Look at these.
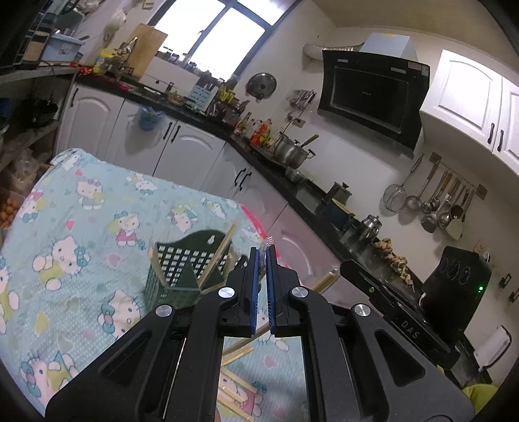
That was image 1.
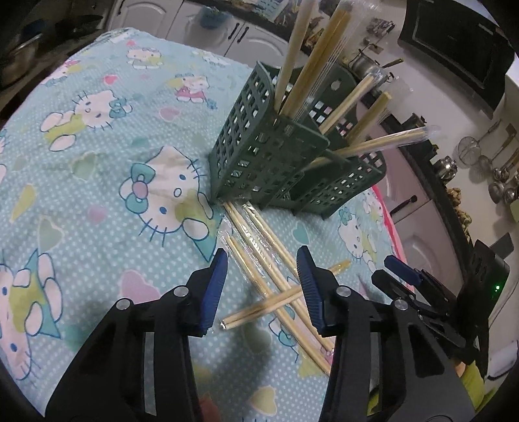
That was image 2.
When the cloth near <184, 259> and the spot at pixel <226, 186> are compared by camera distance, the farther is the spot at pixel <226, 186>.
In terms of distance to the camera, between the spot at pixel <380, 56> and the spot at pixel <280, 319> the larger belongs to the spot at pixel <380, 56>.
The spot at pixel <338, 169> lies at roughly 18.7cm from the camera.
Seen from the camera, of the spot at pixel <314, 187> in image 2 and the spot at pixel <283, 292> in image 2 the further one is the spot at pixel <314, 187> in image 2.
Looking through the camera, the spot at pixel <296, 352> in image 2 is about 14.4cm away.
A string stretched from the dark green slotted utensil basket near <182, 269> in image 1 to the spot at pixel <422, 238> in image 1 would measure 114.1cm.
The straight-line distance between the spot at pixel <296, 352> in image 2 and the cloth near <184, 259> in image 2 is 13.0cm.
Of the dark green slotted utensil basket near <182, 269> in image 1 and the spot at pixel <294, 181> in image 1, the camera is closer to the dark green slotted utensil basket near <182, 269> in image 1.
